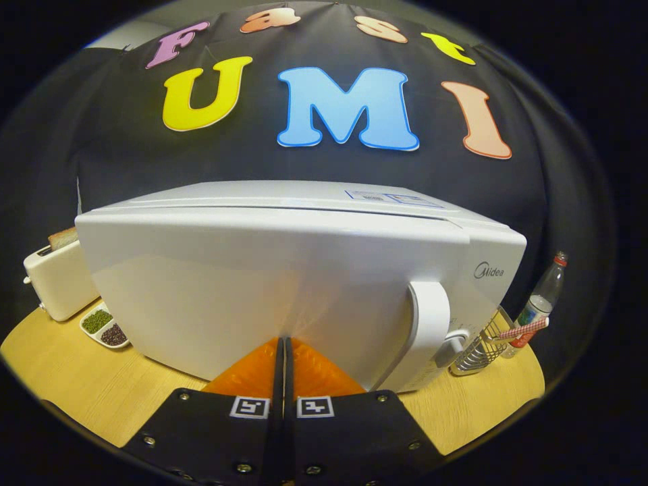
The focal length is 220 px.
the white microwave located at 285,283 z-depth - 12 centimetres
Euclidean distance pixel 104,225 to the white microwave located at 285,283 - 15 centimetres
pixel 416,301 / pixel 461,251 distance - 4 centimetres
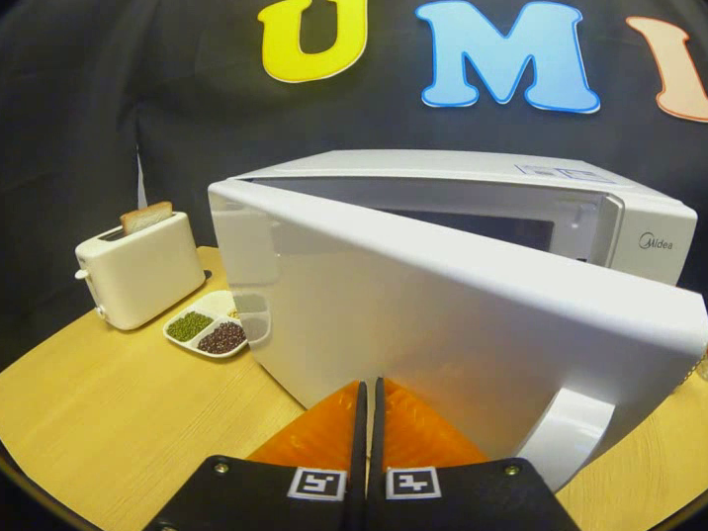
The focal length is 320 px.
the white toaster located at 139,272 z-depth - 43 centimetres
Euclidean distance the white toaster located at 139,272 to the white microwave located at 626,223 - 59 centimetres
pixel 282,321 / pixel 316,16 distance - 77 centimetres
